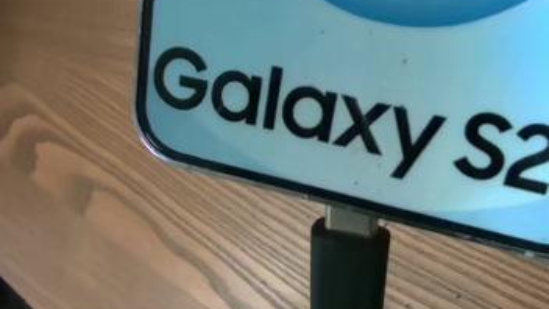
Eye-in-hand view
From the camera's point of view, which is nearer: pixel (125, 305) or pixel (538, 10)? Answer in a sentence. Answer: Pixel (538, 10) sits closer.
I want to know how far pixel (350, 167) is from the camera. Tell me briefly. Answer: Approximately 7.0 centimetres.
What depth does the camera see pixel (91, 306) at? Answer in a sentence. Answer: It's roughly 54.4 centimetres from the lens.
is pixel (439, 298) more distant from the lens than pixel (357, 110)
True or false? Answer: True
Could you tell me how far apart pixel (350, 167) and pixel (538, 10) really are? Tell me briefly. Answer: Around 3.1 centimetres, point to point.
Depth to pixel (507, 111), please. Answer in a sentence. Answer: It's 6.1 centimetres away.
